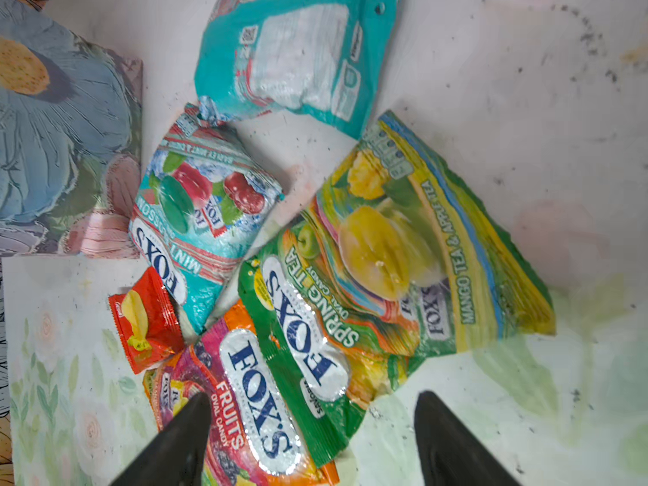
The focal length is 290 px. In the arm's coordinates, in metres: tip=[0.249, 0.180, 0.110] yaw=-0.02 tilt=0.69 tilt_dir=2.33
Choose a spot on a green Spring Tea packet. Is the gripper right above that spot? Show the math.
Green Spring Tea packet: pixel (296, 341)
Where the gripper would land: (381, 341)
Error right in the picture ≈ -0.054 m
Error up in the picture ≈ -0.008 m
Picture right, in the arm's axes = (cos(yaw), sin(yaw)) = (cos(-0.02), sin(-0.02)) = (1.000, -0.020)
Picture up, in the arm's axes = (-sin(yaw), cos(yaw)) = (0.020, 1.000)
Move = error right × picture right + error up × picture up = -0.054 × (1.000, -0.020) + (-0.008) × (0.020, 1.000) = (-0.054, -0.007) m
New position = tip + move = (0.249, 0.180) + (-0.054, -0.007) = (0.195, 0.173) m
Length of the move = √((-0.054)² + (-0.007)²) = 0.054 m
Lined up (within 0.02 m)? 0.054 ≥ 0.02, so no
